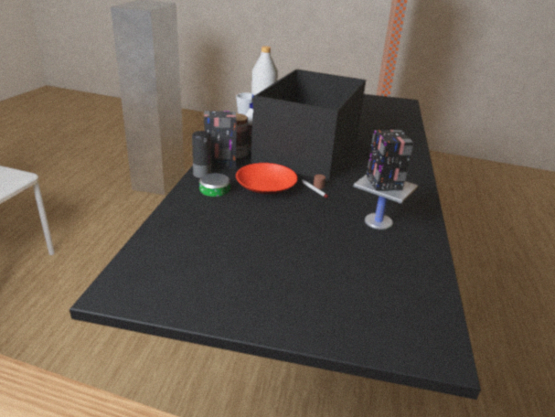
Prompt: Need depth of the surface at 203,133 from the camera. Tell me briefly.
Response: 132cm or so.

Prompt: Need depth of the bowl at 266,178 from the camera. Tell me briefly.
Response: 138cm or so.

Prompt: Need depth of the can at 215,185 from the camera. Tell me briefly.
Response: 127cm or so.

Prompt: Need depth of the surface at 256,96 from the camera. Tell me briefly.
Response: 137cm or so.

Prompt: Need depth of the surface at 201,151 from the camera. Tell me briefly.
Response: 132cm or so.

Prompt: Need depth of the box at 389,160 from the camera. Tell me briefly.
Response: 108cm or so.

